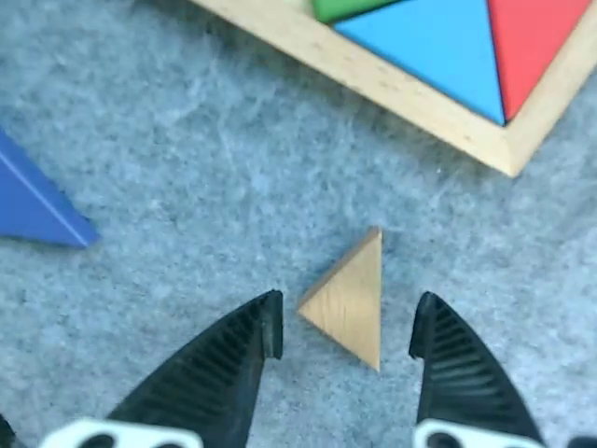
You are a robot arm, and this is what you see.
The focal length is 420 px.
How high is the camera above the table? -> 11.5 cm
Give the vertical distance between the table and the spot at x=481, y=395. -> 4.4 cm
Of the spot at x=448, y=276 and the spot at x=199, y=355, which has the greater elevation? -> the spot at x=199, y=355
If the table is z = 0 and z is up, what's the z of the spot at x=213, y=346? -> 3.3 cm
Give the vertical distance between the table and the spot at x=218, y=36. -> 0.0 cm
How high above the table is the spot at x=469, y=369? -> 3.7 cm
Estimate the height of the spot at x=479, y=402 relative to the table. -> 4.6 cm
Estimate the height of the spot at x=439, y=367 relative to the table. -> 3.7 cm
